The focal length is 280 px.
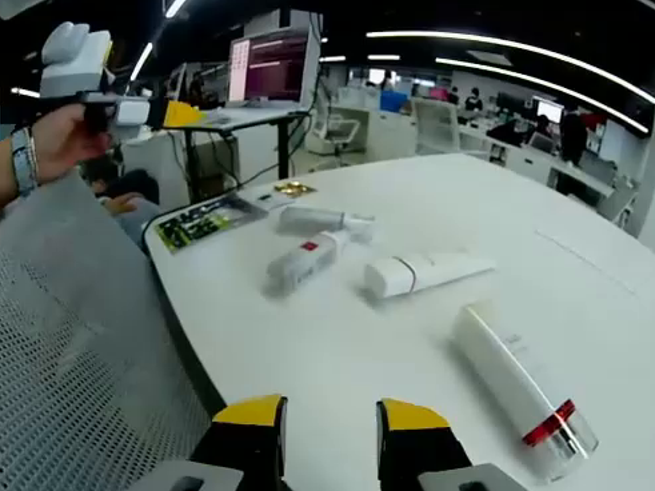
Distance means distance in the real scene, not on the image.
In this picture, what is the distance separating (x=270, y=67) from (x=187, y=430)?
0.821 metres

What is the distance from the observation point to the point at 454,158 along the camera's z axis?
0.934m

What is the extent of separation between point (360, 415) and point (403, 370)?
0.052 metres

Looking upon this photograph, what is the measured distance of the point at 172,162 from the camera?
60.80 inches

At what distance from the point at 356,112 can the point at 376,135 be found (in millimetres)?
448

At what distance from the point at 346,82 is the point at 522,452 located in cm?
552.3

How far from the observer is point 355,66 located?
4590 millimetres

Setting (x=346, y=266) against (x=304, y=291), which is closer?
(x=304, y=291)

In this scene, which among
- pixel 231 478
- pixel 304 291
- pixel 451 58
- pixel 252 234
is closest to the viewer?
pixel 231 478

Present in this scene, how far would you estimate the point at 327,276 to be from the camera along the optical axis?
293 mm

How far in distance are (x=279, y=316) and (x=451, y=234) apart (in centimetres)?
28.8

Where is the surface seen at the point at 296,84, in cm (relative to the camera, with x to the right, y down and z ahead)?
(-7.7, -41.6, 64.0)

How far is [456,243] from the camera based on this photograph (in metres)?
0.370

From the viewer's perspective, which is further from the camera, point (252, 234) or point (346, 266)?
point (252, 234)

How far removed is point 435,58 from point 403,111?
270.4cm

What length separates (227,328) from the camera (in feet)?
0.732

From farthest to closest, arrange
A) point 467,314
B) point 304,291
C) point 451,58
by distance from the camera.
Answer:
1. point 451,58
2. point 304,291
3. point 467,314

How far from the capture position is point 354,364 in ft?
0.653

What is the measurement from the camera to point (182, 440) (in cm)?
13.4

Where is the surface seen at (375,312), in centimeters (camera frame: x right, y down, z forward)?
(4.4, 6.1, 24.9)

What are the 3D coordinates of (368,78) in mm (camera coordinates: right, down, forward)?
(750, -3089, 4487)

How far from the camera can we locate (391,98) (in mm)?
2814

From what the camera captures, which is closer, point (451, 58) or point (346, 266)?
point (346, 266)
